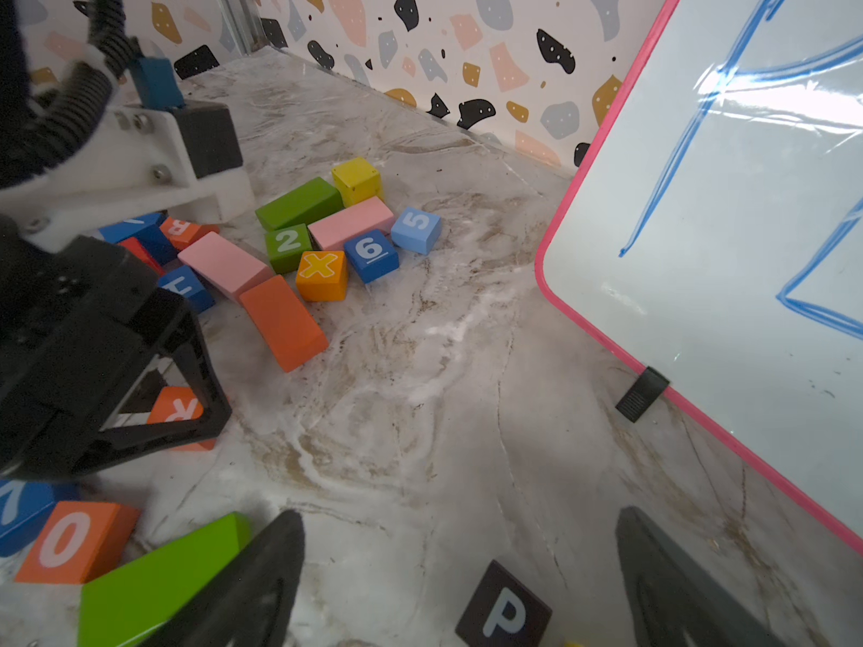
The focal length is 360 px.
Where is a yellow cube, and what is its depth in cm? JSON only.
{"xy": [356, 176], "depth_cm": 28.6}
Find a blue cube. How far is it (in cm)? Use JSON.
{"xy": [370, 252], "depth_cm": 26.0}
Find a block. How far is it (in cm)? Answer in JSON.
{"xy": [79, 546], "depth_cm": 15.8}
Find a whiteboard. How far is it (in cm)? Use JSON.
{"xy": [766, 246], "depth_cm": 16.4}
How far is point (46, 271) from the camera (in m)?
0.11
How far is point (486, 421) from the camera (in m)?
0.21
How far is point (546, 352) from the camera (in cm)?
23.6
